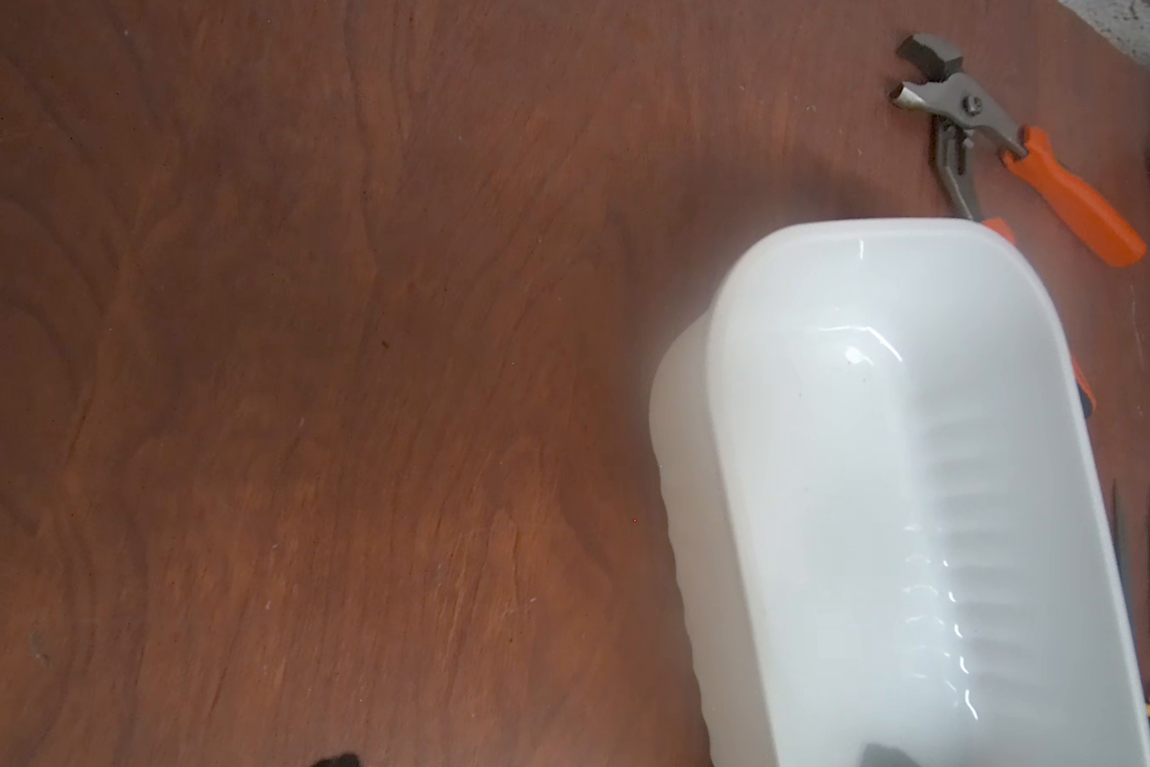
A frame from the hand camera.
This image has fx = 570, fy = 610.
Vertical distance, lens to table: 0.203 m
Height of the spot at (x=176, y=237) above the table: 0.000 m
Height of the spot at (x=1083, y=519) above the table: 0.058 m
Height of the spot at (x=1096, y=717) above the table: 0.059 m
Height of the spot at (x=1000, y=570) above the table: 0.026 m
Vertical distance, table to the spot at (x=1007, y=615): 0.028 m
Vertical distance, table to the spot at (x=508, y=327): 0.000 m
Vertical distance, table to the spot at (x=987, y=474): 0.022 m
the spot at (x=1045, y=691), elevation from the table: 0.042 m
